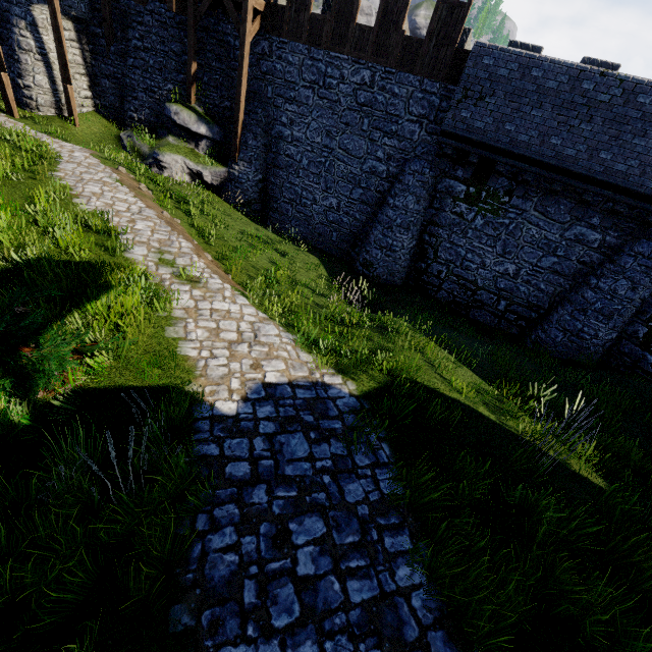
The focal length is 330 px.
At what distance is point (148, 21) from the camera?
15.1 meters

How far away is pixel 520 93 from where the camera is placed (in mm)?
10633

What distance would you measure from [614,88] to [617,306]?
664cm

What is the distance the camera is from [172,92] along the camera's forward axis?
16.0 m

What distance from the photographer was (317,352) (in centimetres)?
677

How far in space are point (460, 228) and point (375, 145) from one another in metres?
5.06

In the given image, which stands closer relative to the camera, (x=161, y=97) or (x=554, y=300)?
(x=554, y=300)

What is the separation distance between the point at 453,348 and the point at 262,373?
631cm

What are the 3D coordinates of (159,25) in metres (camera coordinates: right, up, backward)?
(-7.69, 13.86, -15.05)

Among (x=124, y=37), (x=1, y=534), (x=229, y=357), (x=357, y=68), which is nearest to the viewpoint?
(x=1, y=534)

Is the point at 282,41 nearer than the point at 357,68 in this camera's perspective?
No

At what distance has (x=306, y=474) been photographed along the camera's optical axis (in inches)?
173

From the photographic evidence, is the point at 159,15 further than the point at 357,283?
Yes

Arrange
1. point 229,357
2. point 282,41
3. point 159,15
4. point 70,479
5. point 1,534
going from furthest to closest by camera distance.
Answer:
point 159,15
point 282,41
point 229,357
point 70,479
point 1,534

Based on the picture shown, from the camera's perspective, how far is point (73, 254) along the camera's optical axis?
6770 millimetres

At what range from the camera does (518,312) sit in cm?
1390

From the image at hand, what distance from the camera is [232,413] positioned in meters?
4.86

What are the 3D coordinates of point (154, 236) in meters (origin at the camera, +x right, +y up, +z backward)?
(-4.50, 2.34, -8.55)

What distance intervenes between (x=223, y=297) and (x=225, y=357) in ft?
6.30

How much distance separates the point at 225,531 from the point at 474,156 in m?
13.6

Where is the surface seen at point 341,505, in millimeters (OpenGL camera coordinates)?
(203, -2308, -4184)

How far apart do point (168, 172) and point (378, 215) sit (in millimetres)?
10117

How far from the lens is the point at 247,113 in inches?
609
